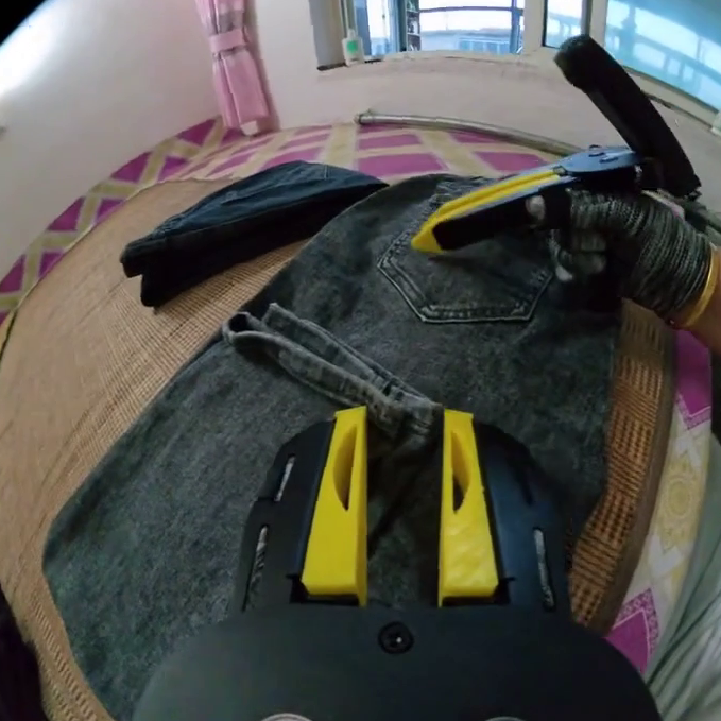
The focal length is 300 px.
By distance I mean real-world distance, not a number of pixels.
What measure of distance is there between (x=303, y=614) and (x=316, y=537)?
24 millimetres

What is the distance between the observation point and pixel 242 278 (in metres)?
0.28

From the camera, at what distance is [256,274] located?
0.29 meters

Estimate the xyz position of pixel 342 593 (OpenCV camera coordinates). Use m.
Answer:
(-0.006, 0.052, 0.055)

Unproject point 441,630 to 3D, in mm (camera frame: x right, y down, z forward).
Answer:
(13, 49, 38)

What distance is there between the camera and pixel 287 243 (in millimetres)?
317

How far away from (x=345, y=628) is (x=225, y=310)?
0.26 metres

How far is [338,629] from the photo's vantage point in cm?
4.1

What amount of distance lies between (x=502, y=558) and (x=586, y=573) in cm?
10.0

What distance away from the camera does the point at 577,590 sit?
0.286 feet

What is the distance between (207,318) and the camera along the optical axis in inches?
10.13

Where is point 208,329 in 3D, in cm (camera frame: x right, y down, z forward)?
(-13.2, -3.0, 24.7)

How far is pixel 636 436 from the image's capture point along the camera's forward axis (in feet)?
0.42

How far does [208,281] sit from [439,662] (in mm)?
346

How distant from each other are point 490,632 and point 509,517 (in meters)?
0.04

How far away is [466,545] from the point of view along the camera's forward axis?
0.199 feet

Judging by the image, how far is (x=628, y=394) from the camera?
14.5cm

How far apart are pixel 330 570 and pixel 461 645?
0.04 m
